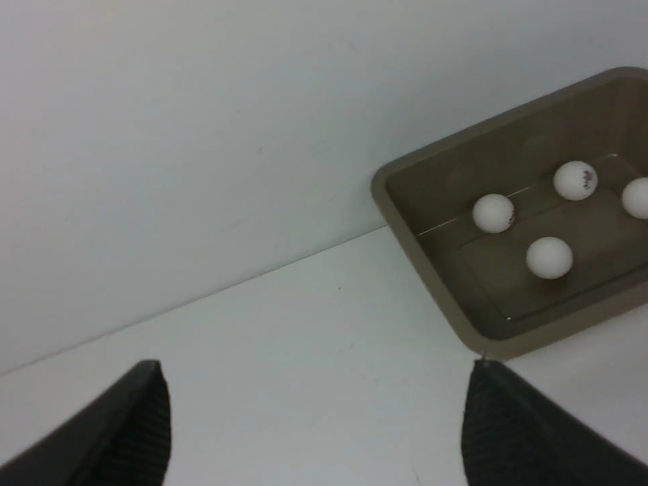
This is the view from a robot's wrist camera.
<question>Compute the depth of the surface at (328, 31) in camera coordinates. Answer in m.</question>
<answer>Maybe 0.456 m.</answer>
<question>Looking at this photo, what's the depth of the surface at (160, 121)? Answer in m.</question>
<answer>That's 0.463 m.</answer>
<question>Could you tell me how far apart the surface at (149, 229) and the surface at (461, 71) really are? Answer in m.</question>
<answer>Estimated: 0.307 m.</answer>
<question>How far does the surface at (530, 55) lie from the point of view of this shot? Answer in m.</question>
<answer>Maybe 0.546 m.</answer>
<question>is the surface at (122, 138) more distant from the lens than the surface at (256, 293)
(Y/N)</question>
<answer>N.</answer>
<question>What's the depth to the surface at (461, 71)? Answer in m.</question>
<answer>Around 0.531 m.</answer>
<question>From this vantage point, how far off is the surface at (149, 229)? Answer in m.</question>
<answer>I'd say 0.545 m.</answer>
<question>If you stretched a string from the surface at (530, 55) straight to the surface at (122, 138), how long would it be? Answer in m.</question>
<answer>Somewhere around 0.355 m.</answer>
